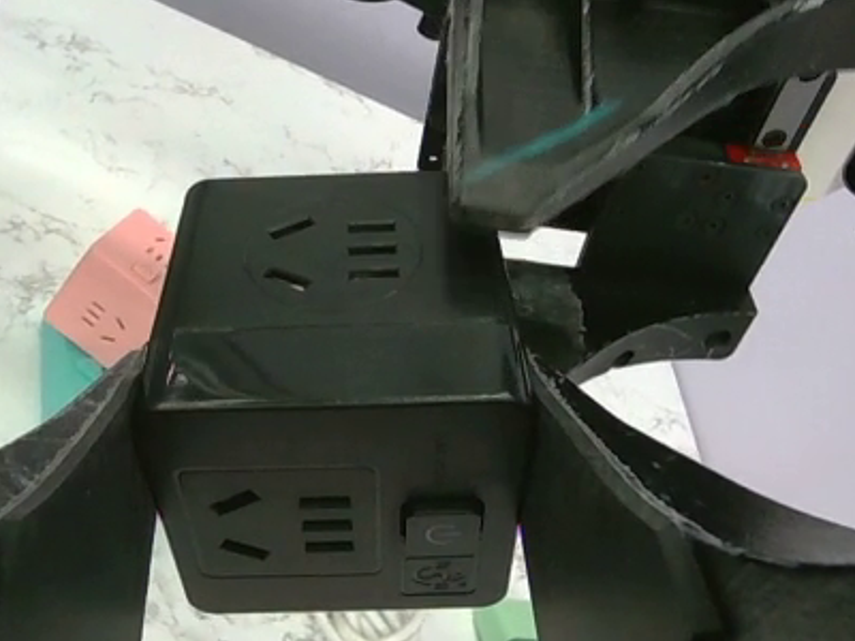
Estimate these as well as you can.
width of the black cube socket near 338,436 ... 5.5 cm
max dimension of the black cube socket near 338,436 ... 7.7 cm
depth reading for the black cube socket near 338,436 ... 12.0 cm
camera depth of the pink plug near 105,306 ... 44.1 cm
